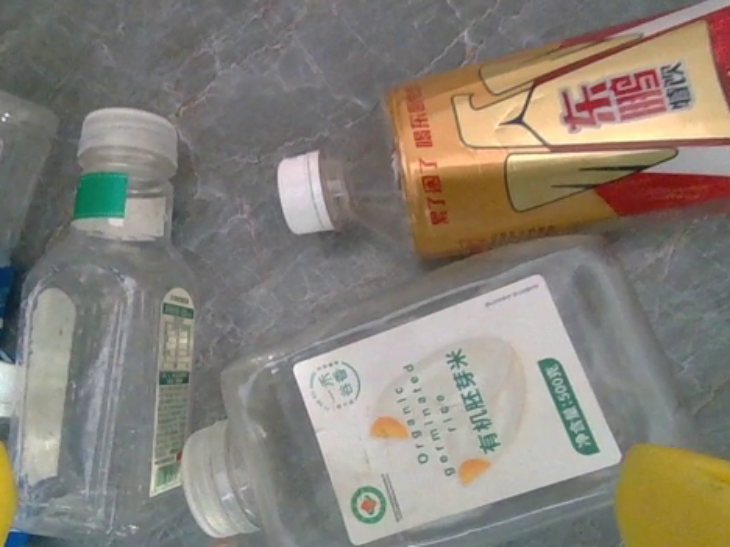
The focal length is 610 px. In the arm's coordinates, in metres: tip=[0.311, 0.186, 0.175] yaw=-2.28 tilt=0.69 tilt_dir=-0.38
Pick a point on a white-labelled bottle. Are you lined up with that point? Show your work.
White-labelled bottle: pixel (448, 419)
Going straight down, the gripper lands at: (401, 413)
Gap right in the image ≈ 0.015 m
Gap up in the image ≈ -0.002 m
Image right, in the arm's axes = (cos(yaw), sin(yaw)) = (cos(-2.28), sin(-2.28)) = (-0.651, -0.759)
Image up, in the arm's axes = (-sin(yaw), cos(yaw)) = (0.759, -0.651)
Move = gap right × image right + gap up × image up = 0.015 × (-0.651, -0.759) + (-0.002) × (0.759, -0.651) = (-0.011, -0.010) m
Target = tip + move = (0.311, 0.186) + (-0.011, -0.010) = (0.300, 0.176) m
Distance to move = √((-0.011)² + (-0.010)²) = 0.015 m
Lined up (within 0.02 m)? 0.015 < 0.02, so yes
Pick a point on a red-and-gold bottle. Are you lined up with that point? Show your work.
Red-and-gold bottle: pixel (604, 125)
Going straight down, the gripper lands at: (401, 413)
Gap right in the image ≈ 0.066 m
Gap up in the image ≈ 0.086 m
Image right, in the arm's axes = (cos(yaw), sin(yaw)) = (cos(-2.28), sin(-2.28)) = (-0.651, -0.759)
Image up, in the arm's axes = (-sin(yaw), cos(yaw)) = (0.759, -0.651)
Move = gap right × image right + gap up × image up = 0.066 × (-0.651, -0.759) + 0.086 × (0.759, -0.651) = (0.022, -0.106) m
Target = tip + move = (0.311, 0.186) + (0.022, -0.106) = (0.333, 0.080) m
Distance to move = √(0.022² + (-0.106)²) = 0.108 m
Lined up (within 0.02 m)? 0.108 ≥ 0.02, so no
